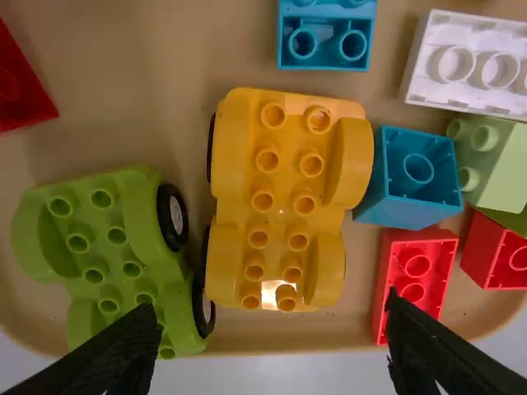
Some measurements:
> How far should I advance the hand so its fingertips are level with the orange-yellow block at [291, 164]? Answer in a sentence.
The remaining forward travel before the fingers are even with the orange-yellow block at [291, 164] is 4.5cm.
